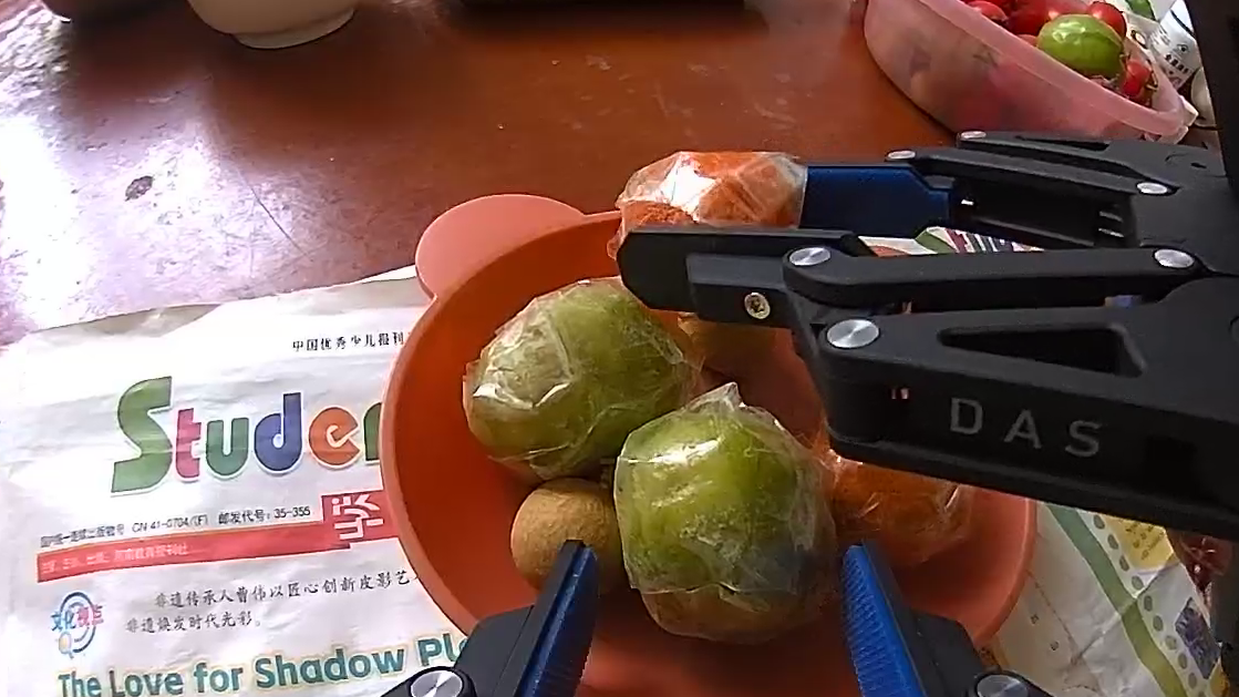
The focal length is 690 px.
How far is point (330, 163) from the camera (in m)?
0.201
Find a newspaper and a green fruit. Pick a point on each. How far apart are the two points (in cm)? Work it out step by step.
Newspaper: pixel (177, 572), depth ≈ 11.5 cm
Green fruit: pixel (584, 367), depth ≈ 13.1 cm
Offset in the image plane ≈ 10.6 cm
Depth offset = 13.1 - 11.5 = 1.6 cm
Straight-line distance = √(offset in the image plane² + depth offset²) = √(10.6² + 1.6²) = 10.7 cm
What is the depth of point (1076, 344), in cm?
8.1
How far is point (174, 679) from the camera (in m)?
0.104
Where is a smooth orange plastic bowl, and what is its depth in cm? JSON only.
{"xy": [497, 252], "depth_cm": 15.9}
